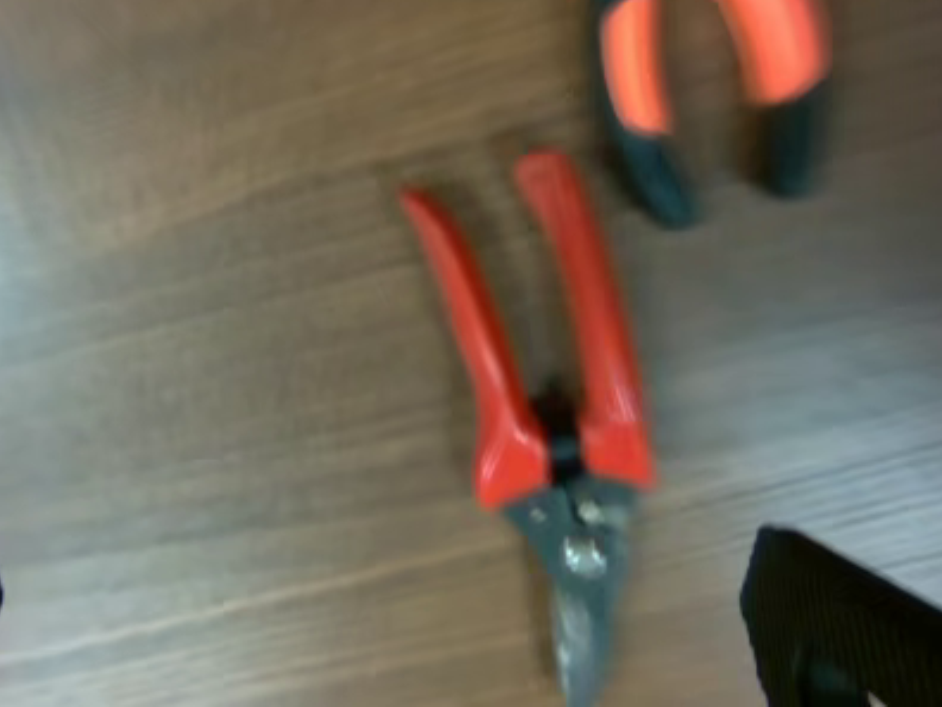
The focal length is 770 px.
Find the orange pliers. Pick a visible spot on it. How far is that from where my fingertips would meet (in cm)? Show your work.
Where the fingertips would meet: at (366, 559), depth ≈ 9.5 cm
Orange pliers: at (562, 470), depth ≈ 21.6 cm
Ahead = object depth − fingertip depth = 21.6 − 9.5 = 12.1 cm
Right of the fingertips ≈ 5.5 cm
Down from the fingertips ≈ 2.0 cm
Total distance = √(ahead² + right² + down²) = √(12.1² + 5.5² + 2.0²) = 13.4 cm
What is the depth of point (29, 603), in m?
0.25
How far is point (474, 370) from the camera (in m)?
0.21
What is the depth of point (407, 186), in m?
0.22
